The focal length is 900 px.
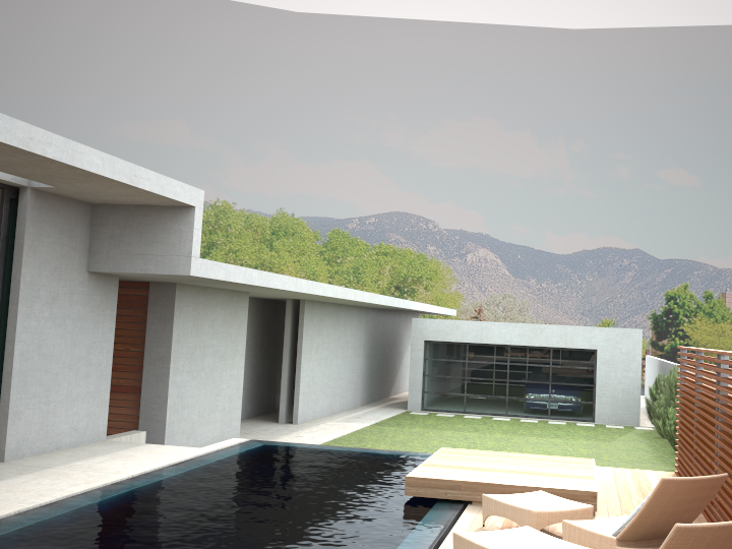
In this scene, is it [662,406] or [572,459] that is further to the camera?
[662,406]

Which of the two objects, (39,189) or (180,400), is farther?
(180,400)

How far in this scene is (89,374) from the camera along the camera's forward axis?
1260cm

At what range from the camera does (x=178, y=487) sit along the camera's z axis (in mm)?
9780

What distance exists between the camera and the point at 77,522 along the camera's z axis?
26.4 ft

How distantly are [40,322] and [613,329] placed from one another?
1831 centimetres

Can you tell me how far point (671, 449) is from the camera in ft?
66.1

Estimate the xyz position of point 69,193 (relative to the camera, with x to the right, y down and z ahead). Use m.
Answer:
(-3.71, -1.02, 11.49)

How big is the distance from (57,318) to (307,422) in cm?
1124

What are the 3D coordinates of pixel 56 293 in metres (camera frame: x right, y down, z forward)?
(-3.94, 0.24, 11.72)

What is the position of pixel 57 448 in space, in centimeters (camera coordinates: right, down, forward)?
(-397, 225, 1193)

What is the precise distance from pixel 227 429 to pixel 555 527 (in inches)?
393

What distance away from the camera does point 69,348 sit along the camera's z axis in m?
12.1

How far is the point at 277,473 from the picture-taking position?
10.9m

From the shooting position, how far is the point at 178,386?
50.2 feet

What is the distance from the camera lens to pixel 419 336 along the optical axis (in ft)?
89.2

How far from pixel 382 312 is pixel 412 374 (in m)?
3.59

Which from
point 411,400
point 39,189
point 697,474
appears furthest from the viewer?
point 411,400

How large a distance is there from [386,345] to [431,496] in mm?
21494

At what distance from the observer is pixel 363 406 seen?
27.8 meters

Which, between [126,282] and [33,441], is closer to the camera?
[33,441]

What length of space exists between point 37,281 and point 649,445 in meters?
14.8

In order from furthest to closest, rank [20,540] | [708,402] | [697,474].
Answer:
[697,474] → [708,402] → [20,540]
